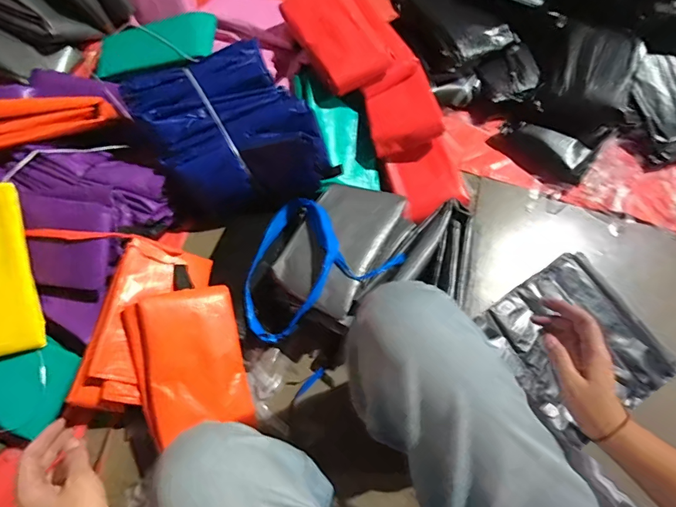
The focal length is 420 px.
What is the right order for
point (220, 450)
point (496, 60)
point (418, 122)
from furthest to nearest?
point (496, 60), point (418, 122), point (220, 450)

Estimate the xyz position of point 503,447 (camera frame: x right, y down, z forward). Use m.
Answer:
(0.171, 0.200, 0.433)

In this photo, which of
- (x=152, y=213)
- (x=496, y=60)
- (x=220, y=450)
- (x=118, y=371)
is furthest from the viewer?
(x=496, y=60)

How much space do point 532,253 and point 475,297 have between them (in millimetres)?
196

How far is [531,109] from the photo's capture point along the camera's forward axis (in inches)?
43.03

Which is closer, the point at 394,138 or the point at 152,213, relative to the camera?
the point at 152,213

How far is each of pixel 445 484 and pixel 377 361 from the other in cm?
14.6

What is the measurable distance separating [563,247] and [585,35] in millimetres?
583

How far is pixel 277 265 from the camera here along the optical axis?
0.83 meters

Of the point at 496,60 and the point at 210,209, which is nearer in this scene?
the point at 210,209

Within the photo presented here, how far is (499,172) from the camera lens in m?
1.09

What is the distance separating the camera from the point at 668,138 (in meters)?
1.08

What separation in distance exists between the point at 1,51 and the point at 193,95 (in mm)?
665

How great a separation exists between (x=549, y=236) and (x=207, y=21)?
1.04 meters

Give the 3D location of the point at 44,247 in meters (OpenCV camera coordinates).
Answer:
(-0.559, -0.011, 0.798)

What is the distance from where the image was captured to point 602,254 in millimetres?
1035

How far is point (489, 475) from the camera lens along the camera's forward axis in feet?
1.43

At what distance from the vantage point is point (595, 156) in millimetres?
1092

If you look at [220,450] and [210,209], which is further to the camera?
[210,209]

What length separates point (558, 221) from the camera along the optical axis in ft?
3.46

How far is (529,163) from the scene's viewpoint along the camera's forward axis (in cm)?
110.2

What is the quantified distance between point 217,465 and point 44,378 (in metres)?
0.59

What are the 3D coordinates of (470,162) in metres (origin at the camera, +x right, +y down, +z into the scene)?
(0.350, -0.241, 1.107)
